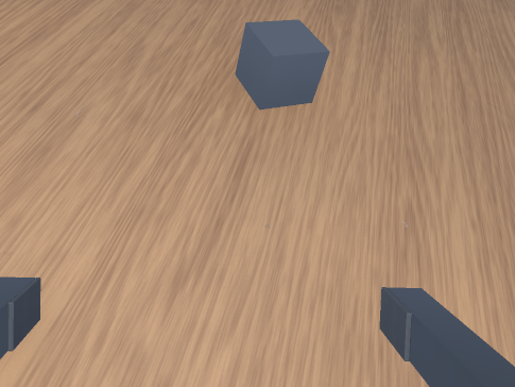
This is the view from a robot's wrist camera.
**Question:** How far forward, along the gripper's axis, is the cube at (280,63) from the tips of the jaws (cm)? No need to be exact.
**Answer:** 7 cm

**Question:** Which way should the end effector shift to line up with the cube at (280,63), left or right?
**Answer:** right

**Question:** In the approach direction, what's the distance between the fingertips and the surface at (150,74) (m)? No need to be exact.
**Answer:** 0.09 m

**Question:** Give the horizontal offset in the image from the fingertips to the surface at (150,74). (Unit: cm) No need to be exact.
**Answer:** left by 3 cm

